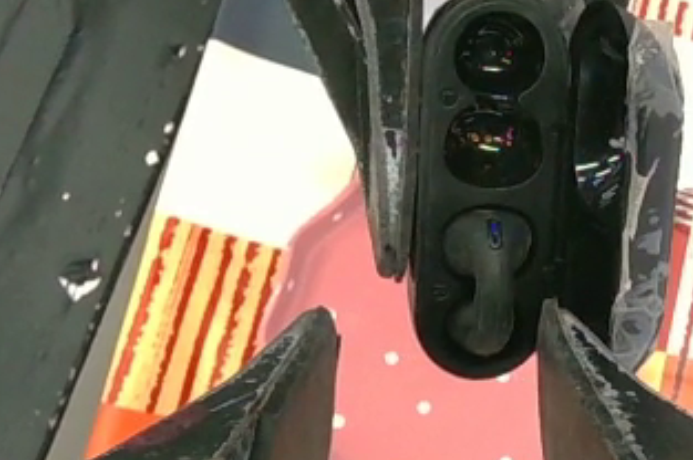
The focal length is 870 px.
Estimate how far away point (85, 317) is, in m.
0.408
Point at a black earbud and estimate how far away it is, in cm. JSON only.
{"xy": [488, 239], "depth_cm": 14.5}
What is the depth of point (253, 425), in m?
0.094
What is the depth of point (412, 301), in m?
0.154
